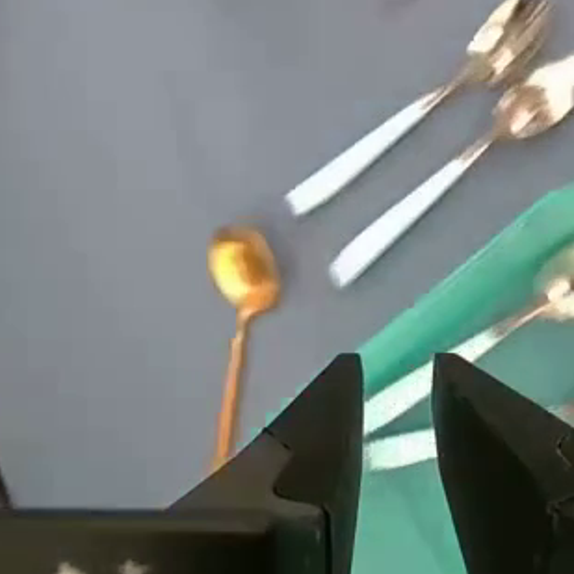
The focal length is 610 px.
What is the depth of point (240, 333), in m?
0.364
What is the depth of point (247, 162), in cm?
35.8
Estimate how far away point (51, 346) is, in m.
0.464
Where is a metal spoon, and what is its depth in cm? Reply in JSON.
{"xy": [509, 38], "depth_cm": 27.0}
